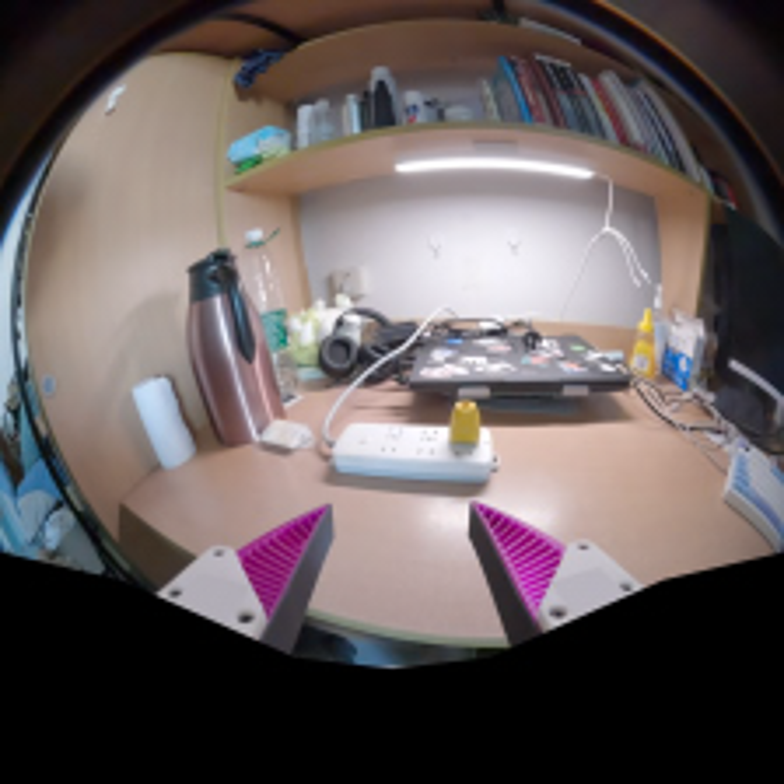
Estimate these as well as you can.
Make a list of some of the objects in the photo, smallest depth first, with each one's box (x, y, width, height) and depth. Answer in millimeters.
- yellow plug adapter: [452, 399, 28, 45], 314 mm
- white power strip: [332, 424, 165, 59], 339 mm
- white cylinder: [133, 378, 63, 91], 340 mm
- rose gold thermos: [186, 248, 98, 196], 372 mm
- yellow bottle: [630, 308, 24, 70], 458 mm
- black laptop with stickers: [410, 336, 220, 63], 464 mm
- clear plastic bottle: [242, 228, 56, 174], 492 mm
- black headphones: [318, 308, 98, 77], 603 mm

